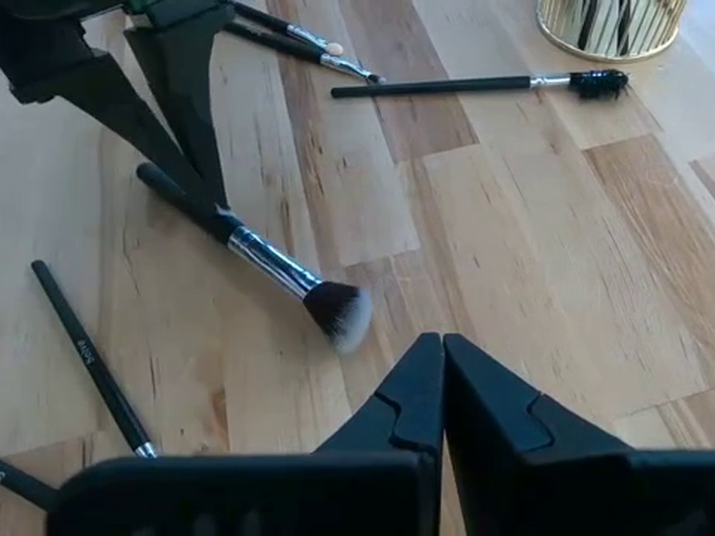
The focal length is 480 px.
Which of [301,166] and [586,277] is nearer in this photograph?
[586,277]

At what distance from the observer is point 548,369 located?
0.170 metres

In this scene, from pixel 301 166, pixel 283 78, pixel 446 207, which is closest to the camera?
pixel 446 207

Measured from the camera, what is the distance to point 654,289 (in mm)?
180

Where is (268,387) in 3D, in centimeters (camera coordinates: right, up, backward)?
(-3.2, -4.4, -18.1)

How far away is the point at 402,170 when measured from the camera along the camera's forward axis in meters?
0.226

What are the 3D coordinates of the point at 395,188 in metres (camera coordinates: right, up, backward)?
(0.018, 0.037, -0.221)

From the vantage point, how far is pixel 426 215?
0.211 m

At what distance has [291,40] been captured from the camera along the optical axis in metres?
0.279

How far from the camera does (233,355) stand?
19.0 centimetres

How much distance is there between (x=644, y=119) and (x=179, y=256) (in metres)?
0.228

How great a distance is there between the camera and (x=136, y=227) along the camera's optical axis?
0.228m

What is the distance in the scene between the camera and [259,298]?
0.660ft

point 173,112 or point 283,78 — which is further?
point 283,78

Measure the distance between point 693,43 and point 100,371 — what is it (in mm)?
329

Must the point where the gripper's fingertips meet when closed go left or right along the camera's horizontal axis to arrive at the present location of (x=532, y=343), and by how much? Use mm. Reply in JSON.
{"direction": "right", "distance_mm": 45}

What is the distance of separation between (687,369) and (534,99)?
0.486 ft

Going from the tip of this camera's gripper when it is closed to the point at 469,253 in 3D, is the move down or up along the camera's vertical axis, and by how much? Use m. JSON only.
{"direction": "up", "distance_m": 0.025}

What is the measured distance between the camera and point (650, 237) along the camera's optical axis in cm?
19.1

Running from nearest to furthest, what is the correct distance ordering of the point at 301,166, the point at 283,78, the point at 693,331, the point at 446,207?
the point at 693,331 < the point at 446,207 < the point at 301,166 < the point at 283,78

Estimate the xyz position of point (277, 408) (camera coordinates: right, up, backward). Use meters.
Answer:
(-0.028, -0.051, -0.177)

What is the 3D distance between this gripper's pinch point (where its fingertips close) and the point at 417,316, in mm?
80

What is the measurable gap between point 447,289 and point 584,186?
8.2 centimetres

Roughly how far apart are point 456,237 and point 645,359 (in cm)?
8.7

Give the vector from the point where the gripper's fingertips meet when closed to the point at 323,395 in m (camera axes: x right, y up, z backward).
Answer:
(-0.033, -0.027, -0.070)

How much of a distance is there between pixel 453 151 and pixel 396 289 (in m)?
0.079

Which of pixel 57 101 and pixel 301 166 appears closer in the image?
pixel 301 166
